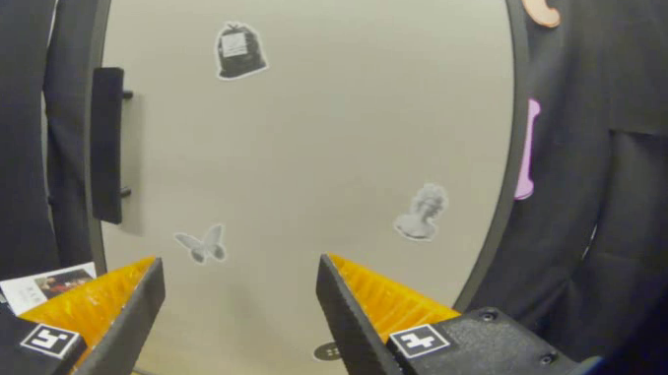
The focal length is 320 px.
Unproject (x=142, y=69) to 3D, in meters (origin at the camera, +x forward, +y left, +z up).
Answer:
(0.211, 0.158, 0.112)

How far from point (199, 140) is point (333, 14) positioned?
15.6cm

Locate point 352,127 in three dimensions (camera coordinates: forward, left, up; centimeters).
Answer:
(23.1, -1.5, 4.9)

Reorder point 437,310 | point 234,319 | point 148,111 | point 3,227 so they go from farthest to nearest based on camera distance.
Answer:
point 3,227 > point 234,319 > point 148,111 > point 437,310

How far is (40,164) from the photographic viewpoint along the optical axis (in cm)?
66.5

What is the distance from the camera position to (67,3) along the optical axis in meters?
0.552

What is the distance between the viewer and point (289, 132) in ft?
0.757

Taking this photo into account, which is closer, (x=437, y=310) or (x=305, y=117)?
(x=437, y=310)

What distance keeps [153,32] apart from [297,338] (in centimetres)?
35.8

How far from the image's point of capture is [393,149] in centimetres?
23.6

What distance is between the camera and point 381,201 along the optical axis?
0.815ft

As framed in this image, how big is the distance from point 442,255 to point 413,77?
0.168 metres

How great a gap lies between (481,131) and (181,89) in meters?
0.246

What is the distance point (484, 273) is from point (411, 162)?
14.7 cm

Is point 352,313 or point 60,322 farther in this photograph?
point 352,313

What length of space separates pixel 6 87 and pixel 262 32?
89.0 cm

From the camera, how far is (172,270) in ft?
0.880

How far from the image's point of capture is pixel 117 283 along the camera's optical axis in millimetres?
102

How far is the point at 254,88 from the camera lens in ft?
0.722

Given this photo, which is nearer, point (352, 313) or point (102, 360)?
point (102, 360)

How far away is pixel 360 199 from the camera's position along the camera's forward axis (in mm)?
248

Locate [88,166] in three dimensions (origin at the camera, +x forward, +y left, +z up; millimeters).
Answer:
(200, 197, 13)

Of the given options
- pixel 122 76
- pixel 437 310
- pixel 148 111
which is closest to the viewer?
pixel 437 310
